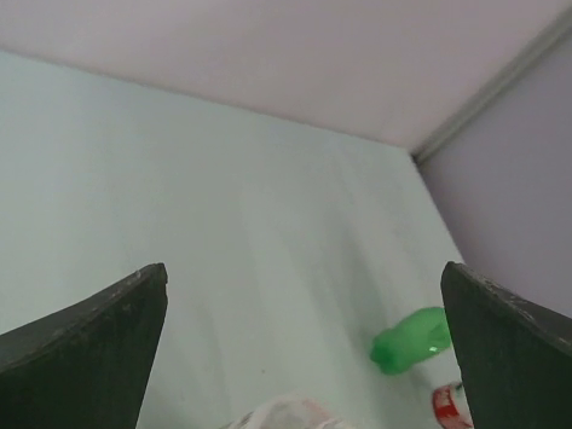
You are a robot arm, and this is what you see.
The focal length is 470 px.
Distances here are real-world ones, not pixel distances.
Input: dist the point at [74, 16] to the point at [487, 226]?
Output: I'd say 84.8 cm.
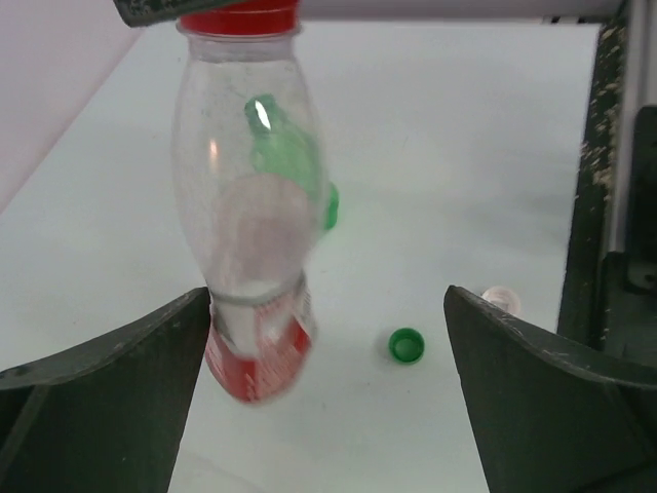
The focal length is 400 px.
Input: dist the point at [16, 324] to the point at [365, 172]?
Output: I'd say 43.3 cm.
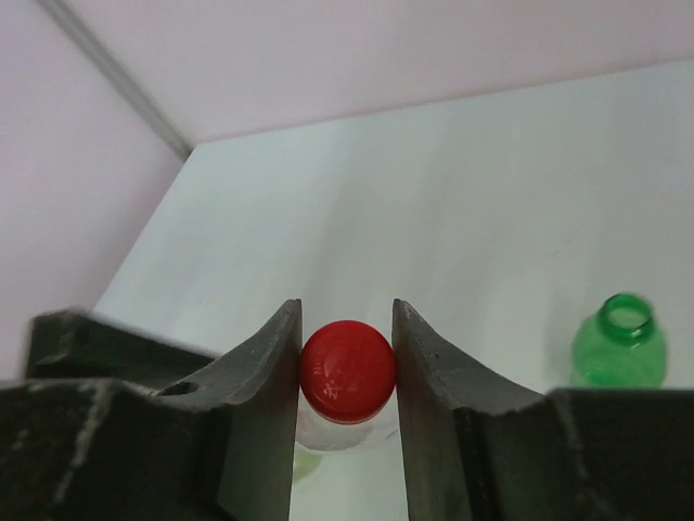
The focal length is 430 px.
Input: dist the point at [551, 246] to the point at [489, 189]?
Output: I'd say 11.9 cm.
